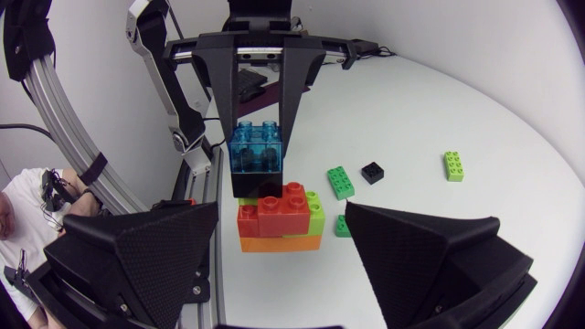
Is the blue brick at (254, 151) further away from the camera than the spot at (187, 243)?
yes

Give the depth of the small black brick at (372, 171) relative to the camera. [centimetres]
about 35.2 cm

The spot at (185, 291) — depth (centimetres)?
about 6.6 cm

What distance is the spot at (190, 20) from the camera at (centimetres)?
about 212.6 cm

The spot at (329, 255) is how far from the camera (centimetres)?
about 28.0 cm

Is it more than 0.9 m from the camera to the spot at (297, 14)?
yes

